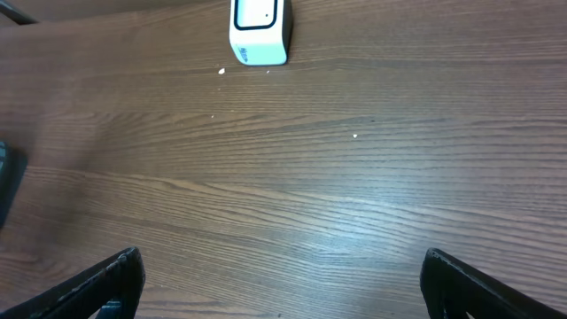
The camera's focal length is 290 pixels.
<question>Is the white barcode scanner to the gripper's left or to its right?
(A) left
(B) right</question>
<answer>A</answer>
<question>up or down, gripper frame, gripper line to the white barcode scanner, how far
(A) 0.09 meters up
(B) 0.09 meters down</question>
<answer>A</answer>
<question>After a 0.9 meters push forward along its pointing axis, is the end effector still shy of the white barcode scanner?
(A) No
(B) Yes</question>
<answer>A</answer>
